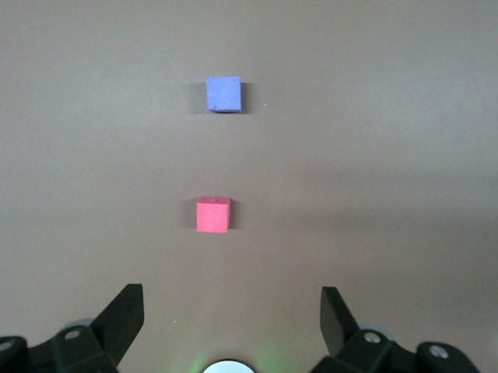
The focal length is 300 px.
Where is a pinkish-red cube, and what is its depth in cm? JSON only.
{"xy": [213, 214], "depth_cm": 59.5}
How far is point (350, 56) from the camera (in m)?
0.592
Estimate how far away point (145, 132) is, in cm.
62.1
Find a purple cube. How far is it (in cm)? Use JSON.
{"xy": [224, 94], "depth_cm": 54.9}
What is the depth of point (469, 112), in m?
0.611
